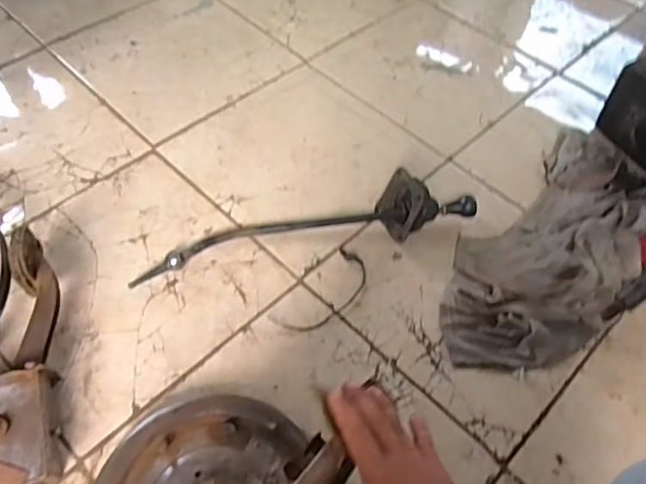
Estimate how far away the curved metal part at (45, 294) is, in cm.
78.5
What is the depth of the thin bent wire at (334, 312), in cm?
91.3
